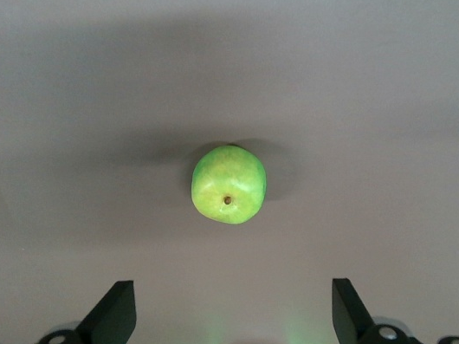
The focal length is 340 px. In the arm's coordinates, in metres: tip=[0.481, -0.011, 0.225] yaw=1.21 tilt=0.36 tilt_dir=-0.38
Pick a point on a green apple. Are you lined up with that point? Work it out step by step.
Green apple: pixel (229, 175)
Going straight down, the gripper lands at: (244, 121)
Error right in the picture ≈ -0.014 m
Error up in the picture ≈ -0.031 m
Picture right, in the arm's axes = (cos(yaw), sin(yaw)) = (cos(1.21), sin(1.21)) = (0.353, 0.936)
Picture up, in the arm's axes = (-sin(yaw), cos(yaw)) = (-0.936, 0.353)
Move = error right × picture right + error up × picture up = -0.014 × (0.353, 0.936) + (-0.031) × (-0.936, 0.353) = (0.024, -0.024) m
New position = tip + move = (0.481, -0.011) + (0.024, -0.024) = (0.505, -0.035) m
Distance to move = √(0.024² + (-0.024)²) = 0.034 m
Lined up (within 0.02 m)? 0.034 ≥ 0.02, so no
